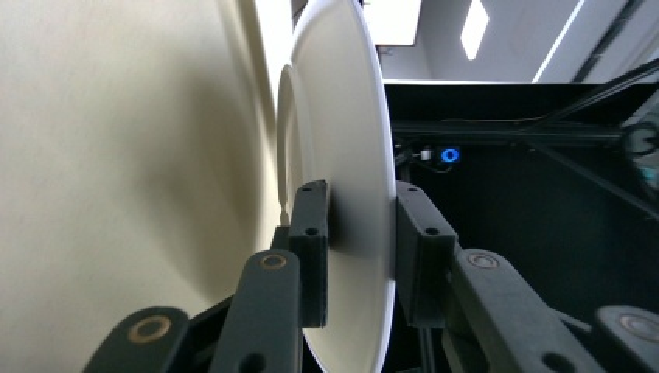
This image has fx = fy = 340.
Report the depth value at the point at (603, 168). 144.3 centimeters.
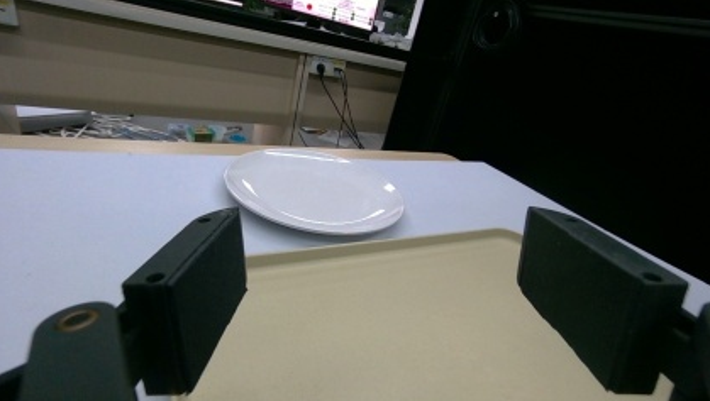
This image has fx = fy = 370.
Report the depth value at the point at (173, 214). 32.6 centimeters.
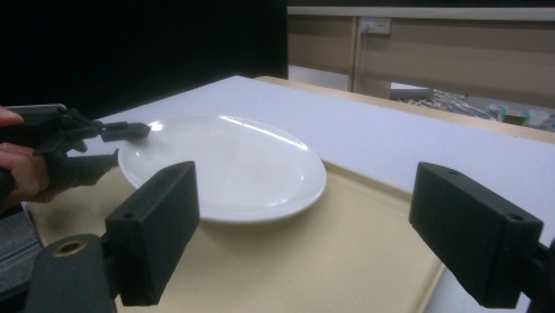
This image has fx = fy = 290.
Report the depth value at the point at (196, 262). 24.0 centimeters.
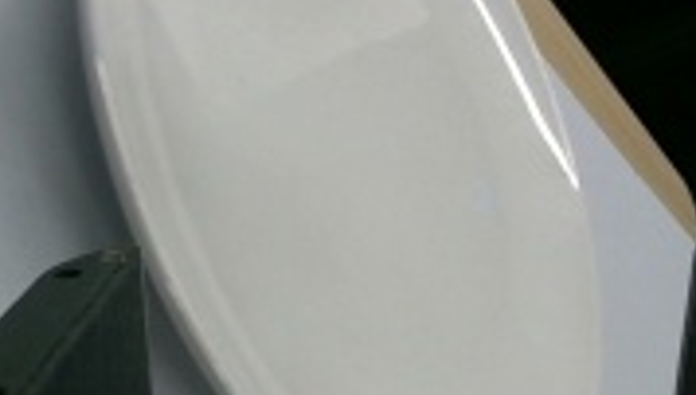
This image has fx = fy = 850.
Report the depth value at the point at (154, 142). 13.9 centimeters.
